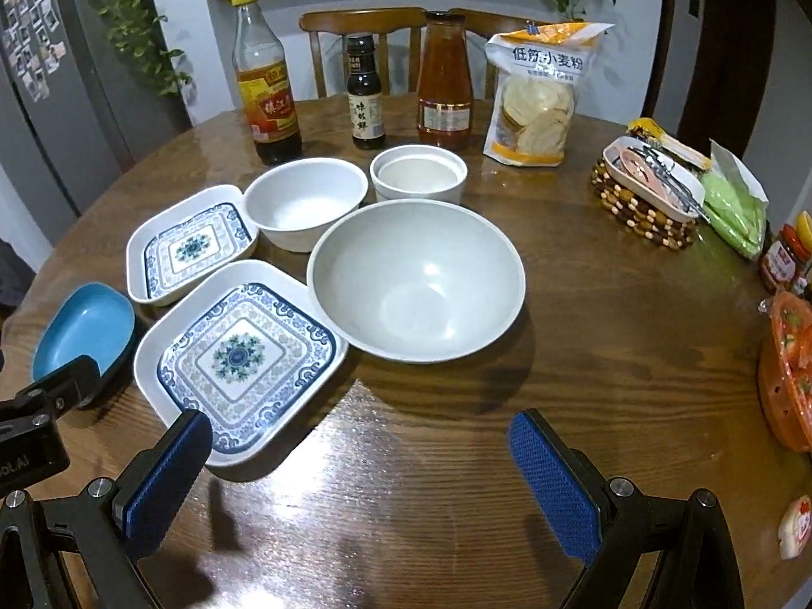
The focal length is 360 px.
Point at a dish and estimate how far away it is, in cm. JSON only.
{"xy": [417, 281], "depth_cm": 27.8}
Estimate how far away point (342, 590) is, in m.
0.158
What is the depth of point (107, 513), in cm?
5.5
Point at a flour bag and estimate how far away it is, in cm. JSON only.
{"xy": [542, 63], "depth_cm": 30.0}
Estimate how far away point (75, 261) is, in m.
0.373
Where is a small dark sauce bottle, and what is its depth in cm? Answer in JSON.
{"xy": [365, 104], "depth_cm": 38.8}
